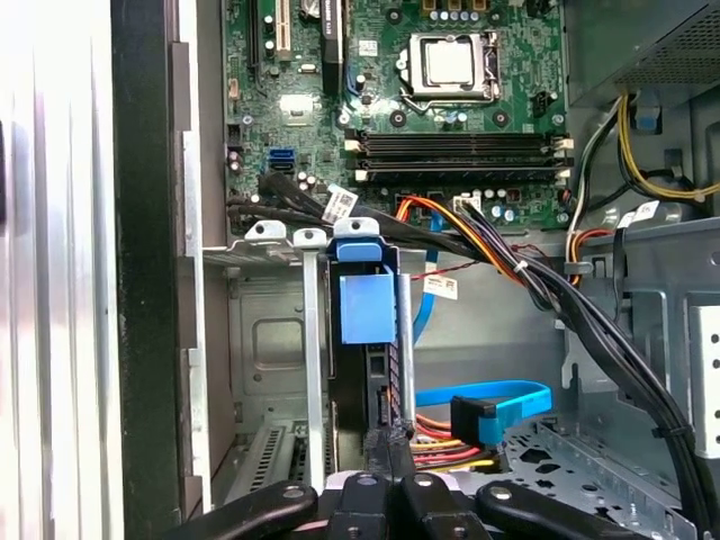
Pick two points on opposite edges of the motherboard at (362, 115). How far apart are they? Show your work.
Real size ≈ 24.2 cm
Opposite edges: (226, 115), (565, 115)
Size in pixels = 565 − 226 = 339 px
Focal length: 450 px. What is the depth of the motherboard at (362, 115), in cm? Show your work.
Distance = focal length × real size / size in pixels = 450 × 24.2 / 339 = 32.1 cm
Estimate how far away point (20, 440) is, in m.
0.308
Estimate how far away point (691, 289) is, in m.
0.219
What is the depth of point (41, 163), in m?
0.312
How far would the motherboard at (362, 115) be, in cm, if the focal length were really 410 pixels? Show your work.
Distance = focal length × real size / size in pixels = 410 × 24.2 / 339 = 29.3 cm
